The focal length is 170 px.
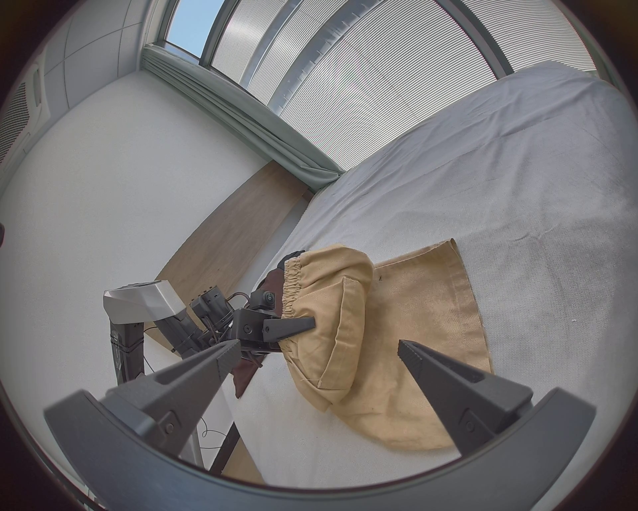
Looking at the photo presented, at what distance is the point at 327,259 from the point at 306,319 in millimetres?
73

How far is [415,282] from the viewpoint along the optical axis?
22.8 cm

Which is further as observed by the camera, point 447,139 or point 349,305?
point 447,139

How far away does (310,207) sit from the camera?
1229mm

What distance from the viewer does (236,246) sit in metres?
0.991

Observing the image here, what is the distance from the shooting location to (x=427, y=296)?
0.204 meters

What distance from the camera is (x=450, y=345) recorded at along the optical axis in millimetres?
152

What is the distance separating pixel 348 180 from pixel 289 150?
1.827 feet

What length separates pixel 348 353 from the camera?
0.169 metres

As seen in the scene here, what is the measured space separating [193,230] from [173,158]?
59.4 cm

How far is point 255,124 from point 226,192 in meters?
0.563

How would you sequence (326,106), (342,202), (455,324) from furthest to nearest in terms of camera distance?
(326,106) > (342,202) > (455,324)

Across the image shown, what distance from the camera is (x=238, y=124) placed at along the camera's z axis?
41.83 inches

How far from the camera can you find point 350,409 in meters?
0.179

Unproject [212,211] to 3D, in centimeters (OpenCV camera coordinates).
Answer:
(-67.5, -28.5, 97.9)

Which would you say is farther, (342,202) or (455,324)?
(342,202)

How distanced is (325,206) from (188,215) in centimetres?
84.0

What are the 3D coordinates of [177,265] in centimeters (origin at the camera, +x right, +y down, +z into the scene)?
(-76.6, 5.2, 77.9)

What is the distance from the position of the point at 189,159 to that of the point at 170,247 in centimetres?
66.3

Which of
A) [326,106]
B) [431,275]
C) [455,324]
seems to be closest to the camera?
[455,324]

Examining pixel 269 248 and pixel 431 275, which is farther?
pixel 269 248

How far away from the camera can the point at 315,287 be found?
19.8 cm

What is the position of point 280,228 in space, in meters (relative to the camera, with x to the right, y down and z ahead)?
(-0.268, -0.197, 1.201)
